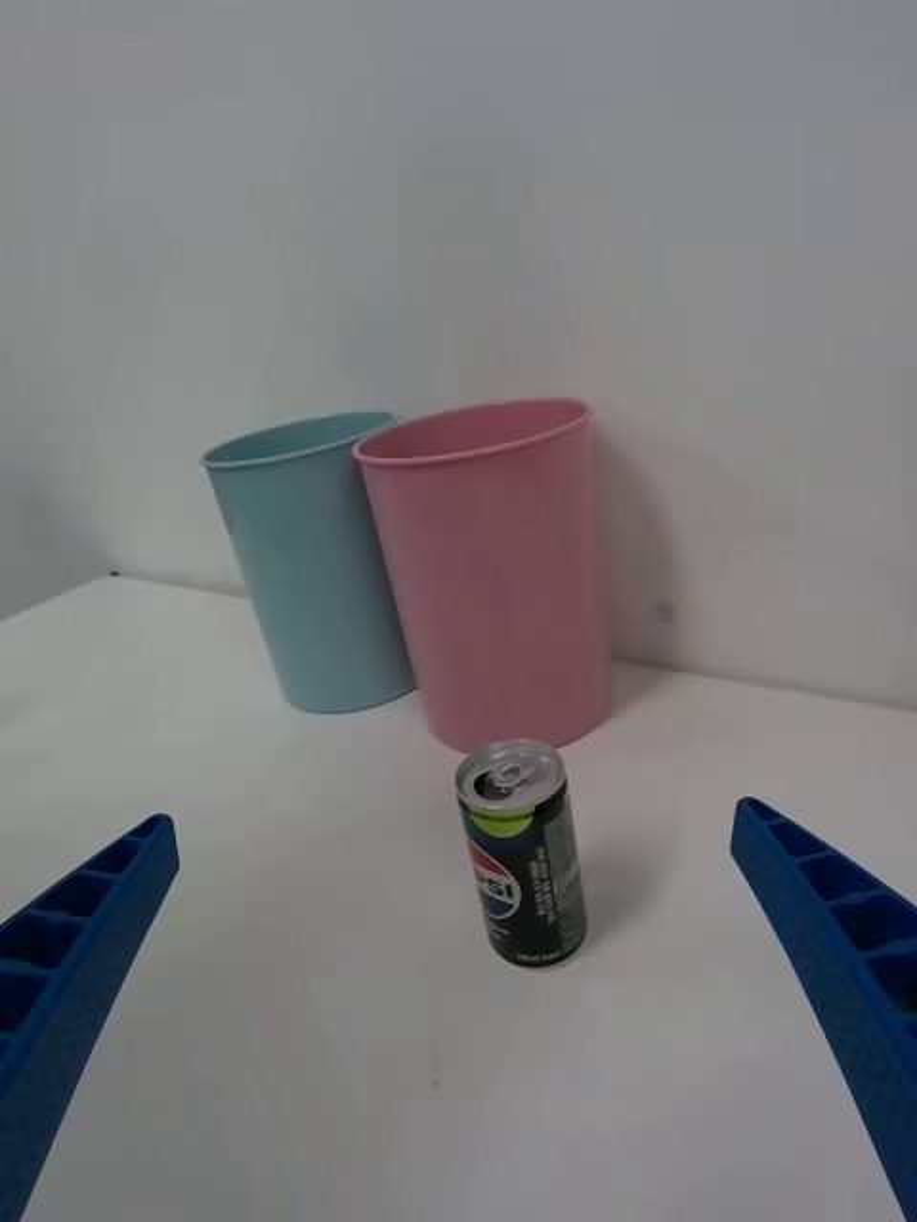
[request] For a two-finger grasp, how wide is the can?
[reply] 48mm
[request] Figure out the length of the can.
[reply] 113mm
[request] Given the can and the light blue bin at (304, 531), return the one closer to the camera.
[reply] the can
[request] How far is it from the light blue bin at (304, 531) over to the pink bin at (491, 545)?
[reply] 167mm
